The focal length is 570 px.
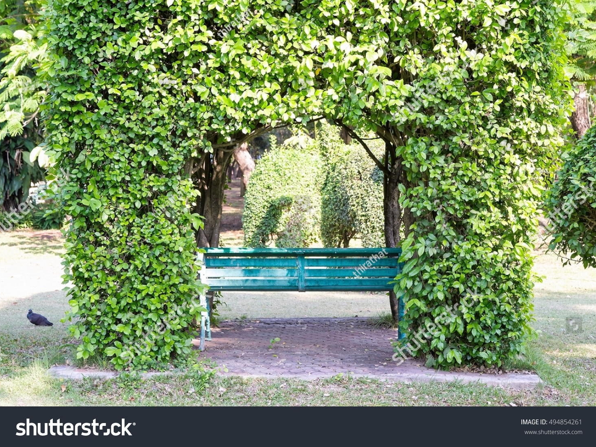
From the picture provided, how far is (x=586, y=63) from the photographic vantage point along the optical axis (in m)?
11.9

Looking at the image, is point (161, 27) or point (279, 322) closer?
point (161, 27)

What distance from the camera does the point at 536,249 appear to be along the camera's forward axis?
15.1 metres

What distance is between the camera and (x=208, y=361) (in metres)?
5.61

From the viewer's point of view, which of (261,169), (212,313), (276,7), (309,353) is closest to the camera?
(276,7)

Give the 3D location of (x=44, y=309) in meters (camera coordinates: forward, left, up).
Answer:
(9.51, 4.26, -1.44)

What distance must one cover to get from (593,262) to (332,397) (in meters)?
3.15

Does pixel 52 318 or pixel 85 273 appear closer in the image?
pixel 85 273

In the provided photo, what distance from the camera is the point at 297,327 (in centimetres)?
788

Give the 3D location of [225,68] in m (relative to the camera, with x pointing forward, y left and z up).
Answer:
(5.16, 0.66, 1.41)

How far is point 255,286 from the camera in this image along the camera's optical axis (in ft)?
20.5

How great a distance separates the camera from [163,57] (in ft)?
16.8

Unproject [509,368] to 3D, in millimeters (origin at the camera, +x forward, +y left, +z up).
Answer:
(5485, -2047, -1400)

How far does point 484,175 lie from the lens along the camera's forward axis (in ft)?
16.9

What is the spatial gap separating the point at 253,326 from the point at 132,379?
121 inches

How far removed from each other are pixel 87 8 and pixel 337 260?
141 inches

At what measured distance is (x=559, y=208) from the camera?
5496 mm

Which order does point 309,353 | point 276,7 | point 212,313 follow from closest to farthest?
point 276,7, point 309,353, point 212,313

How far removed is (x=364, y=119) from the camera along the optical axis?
548 centimetres

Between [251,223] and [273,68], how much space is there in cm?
930

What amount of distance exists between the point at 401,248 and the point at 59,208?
327cm

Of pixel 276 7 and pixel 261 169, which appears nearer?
pixel 276 7

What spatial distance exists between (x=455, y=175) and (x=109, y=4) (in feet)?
11.5
